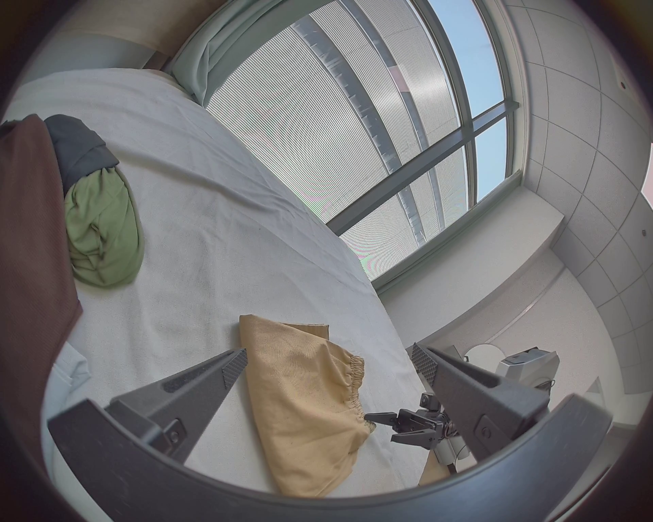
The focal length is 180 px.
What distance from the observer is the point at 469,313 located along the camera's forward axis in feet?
5.417

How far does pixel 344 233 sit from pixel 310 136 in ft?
2.756

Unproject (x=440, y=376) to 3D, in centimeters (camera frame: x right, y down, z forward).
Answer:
(5.1, 5.1, 6.1)

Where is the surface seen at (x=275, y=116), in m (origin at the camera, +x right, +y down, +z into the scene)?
(-0.285, -0.817, 0.805)

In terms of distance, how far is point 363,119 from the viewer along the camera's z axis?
0.966m

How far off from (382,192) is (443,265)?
3.933 ft

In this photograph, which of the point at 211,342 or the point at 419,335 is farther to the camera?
the point at 419,335

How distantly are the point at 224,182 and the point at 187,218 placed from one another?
21.0 cm

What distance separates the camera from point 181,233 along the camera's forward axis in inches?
8.64

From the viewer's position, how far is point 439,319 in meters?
1.665

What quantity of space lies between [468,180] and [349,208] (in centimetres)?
151.1

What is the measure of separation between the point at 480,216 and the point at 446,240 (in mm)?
595

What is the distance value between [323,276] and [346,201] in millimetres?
984

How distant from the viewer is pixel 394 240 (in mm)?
1794

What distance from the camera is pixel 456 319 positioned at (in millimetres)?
1637

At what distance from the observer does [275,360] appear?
203mm

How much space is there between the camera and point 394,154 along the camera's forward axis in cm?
122.4

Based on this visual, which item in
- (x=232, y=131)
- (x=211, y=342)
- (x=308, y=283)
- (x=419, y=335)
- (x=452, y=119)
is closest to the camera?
(x=211, y=342)

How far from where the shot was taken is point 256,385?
0.546 ft

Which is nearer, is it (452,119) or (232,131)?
(232,131)

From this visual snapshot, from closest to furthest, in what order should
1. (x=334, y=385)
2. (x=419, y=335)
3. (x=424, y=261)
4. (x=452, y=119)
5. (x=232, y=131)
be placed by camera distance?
(x=334, y=385) → (x=232, y=131) → (x=452, y=119) → (x=419, y=335) → (x=424, y=261)

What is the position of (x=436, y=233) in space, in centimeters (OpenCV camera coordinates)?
(133.9, -33.2, 193.0)

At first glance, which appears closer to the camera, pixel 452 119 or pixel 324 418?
pixel 324 418
